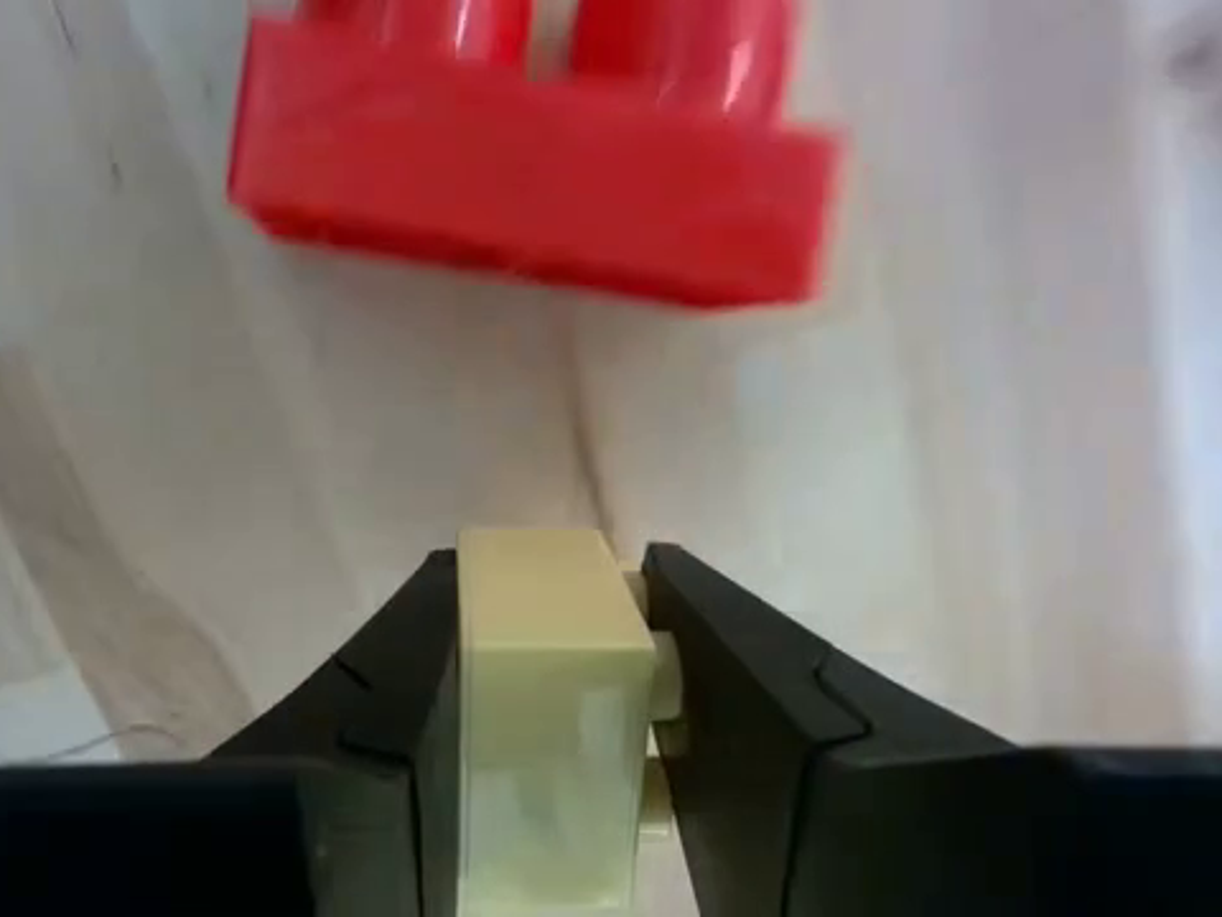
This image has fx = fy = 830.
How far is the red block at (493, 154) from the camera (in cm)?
8.4
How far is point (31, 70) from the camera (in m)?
0.103
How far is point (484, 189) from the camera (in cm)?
8.2
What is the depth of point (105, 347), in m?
0.112
